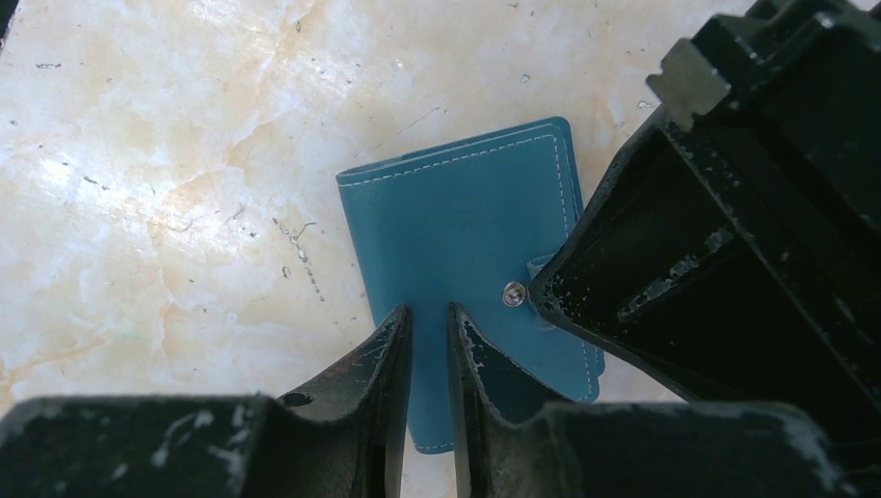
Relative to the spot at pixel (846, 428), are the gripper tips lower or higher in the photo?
higher
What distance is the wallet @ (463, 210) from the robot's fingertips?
3.6 cm
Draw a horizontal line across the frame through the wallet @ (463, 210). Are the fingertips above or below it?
below
